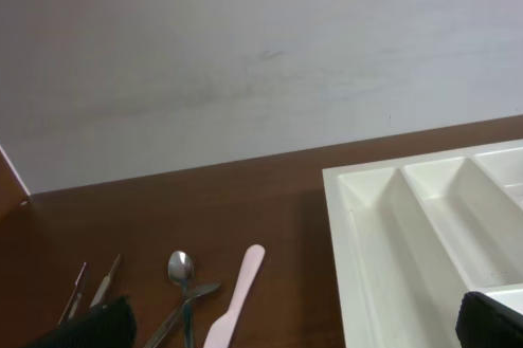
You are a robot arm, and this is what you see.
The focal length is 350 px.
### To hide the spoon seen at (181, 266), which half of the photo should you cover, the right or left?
left

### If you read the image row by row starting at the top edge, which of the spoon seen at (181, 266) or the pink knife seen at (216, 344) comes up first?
the spoon

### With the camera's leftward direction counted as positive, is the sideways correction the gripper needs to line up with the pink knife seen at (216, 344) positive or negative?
positive

